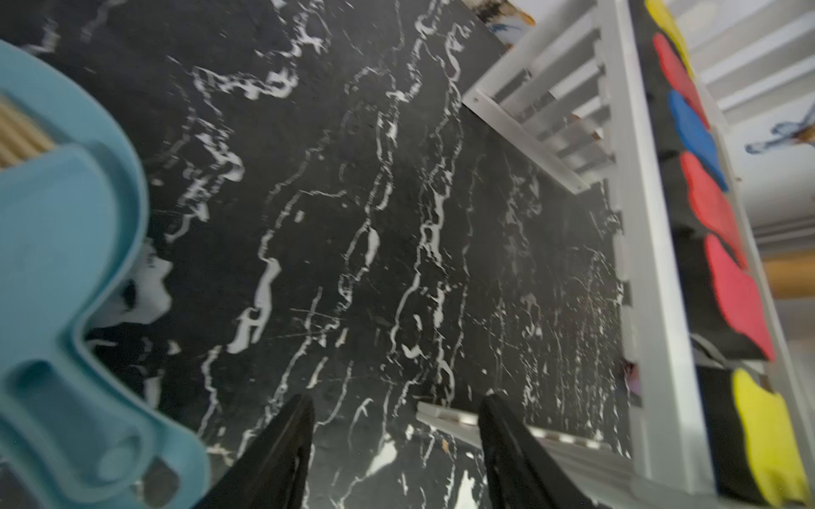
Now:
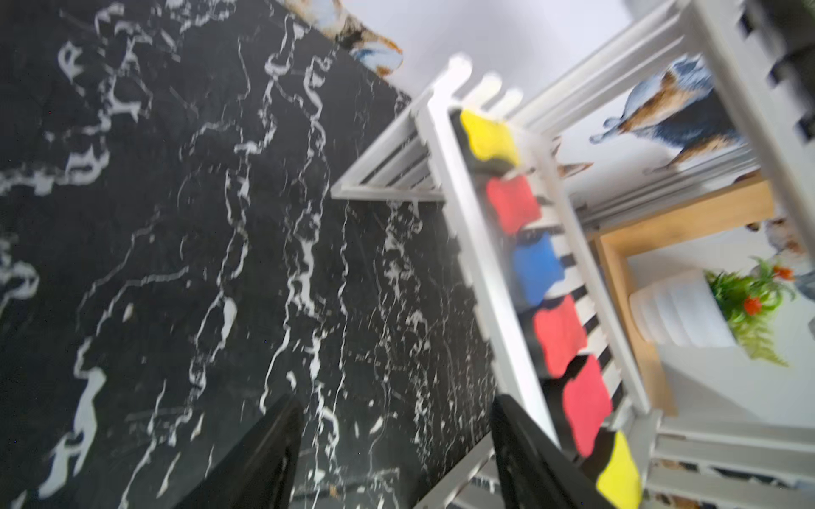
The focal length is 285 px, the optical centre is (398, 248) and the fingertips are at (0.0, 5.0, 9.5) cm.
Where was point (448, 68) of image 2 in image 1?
out of view
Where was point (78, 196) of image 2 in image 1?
[274, 108]
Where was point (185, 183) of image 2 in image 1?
[349, 116]
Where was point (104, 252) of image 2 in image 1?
[286, 159]
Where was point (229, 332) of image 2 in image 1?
[372, 259]
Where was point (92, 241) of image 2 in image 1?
[279, 147]
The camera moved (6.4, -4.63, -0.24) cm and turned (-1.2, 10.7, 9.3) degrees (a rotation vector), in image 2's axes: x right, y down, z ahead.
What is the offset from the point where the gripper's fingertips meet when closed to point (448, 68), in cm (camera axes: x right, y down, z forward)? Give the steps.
Same point in image 1: out of view, so can't triangulate
Depth by eye: about 18.6 cm
Right of the camera: about 3.2 cm
Down from the camera: about -11.0 cm
Offset = (right, down, depth) - fingertips = (3.2, -11.0, 18.6) - (0.0, 5.0, 9.5) = (3.2, -16.0, 9.1) cm
Is that point where the fingertips would close? no
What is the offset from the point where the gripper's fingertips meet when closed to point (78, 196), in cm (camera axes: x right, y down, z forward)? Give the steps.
Same point in image 1: (274, 108)
Lens distortion: small
Without the rotation = (274, 108) rotated by (1.2, -10.7, -9.3) degrees = (177, 113)
Parallax in x = 177 - 78 = 99 px
Pixels from centre = 177 - 398 = -221 px
Depth = (focal length * move right - pixels from centre * move ahead) / parallax = (285 * 6.4 - (-221) * (-0.24)) / 99 = (1824 - 53.04) / 99 = 1770.96 / 99 = 17.9 cm
Right of the camera: about -20.2 cm
Down from the camera: about -3.1 cm
Offset = (right, down, depth) - fingertips = (-20.2, -3.1, 17.9) - (0.0, 5.0, 9.5) = (-20.2, -8.1, 8.4) cm
Is that point where the fingertips would close? no
